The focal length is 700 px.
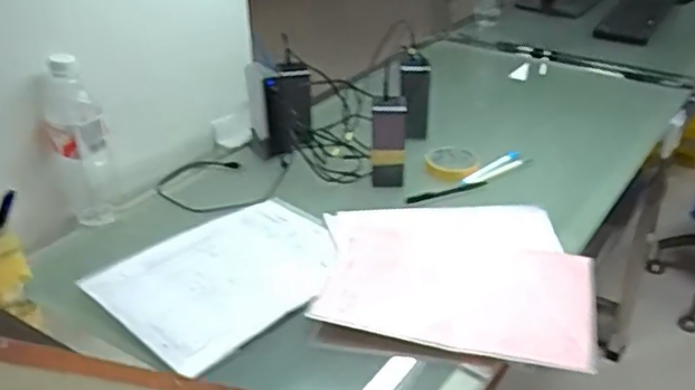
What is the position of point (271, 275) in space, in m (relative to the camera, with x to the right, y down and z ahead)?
(-0.092, 0.099, 0.850)

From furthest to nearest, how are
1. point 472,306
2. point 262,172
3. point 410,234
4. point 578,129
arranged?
point 578,129, point 262,172, point 410,234, point 472,306

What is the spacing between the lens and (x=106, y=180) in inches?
37.56

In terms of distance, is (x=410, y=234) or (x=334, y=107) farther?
(x=334, y=107)

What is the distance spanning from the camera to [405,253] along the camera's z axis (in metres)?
0.877

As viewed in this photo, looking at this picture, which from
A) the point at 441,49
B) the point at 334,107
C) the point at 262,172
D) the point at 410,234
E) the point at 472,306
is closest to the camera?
the point at 472,306

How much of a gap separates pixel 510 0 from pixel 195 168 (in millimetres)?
1278

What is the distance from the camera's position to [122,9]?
1.327 m

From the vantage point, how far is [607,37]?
1.663m

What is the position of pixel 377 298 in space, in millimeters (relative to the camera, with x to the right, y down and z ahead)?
(35, 121, 800)

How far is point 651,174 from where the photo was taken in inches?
63.84

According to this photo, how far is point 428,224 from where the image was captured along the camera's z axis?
92.9cm

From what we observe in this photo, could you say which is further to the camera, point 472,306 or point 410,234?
point 410,234

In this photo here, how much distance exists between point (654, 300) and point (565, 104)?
2.769 ft

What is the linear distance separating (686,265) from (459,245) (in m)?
1.601

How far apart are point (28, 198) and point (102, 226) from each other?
0.334 feet

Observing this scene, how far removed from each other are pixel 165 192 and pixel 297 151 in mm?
210

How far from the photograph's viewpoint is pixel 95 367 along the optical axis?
291mm

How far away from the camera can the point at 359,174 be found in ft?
3.587

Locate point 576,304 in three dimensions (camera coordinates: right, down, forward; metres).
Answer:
(0.258, 0.123, 0.764)

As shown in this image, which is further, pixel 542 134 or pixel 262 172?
pixel 542 134

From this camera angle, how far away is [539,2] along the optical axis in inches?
79.67

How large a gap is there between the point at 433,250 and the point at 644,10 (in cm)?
132.0
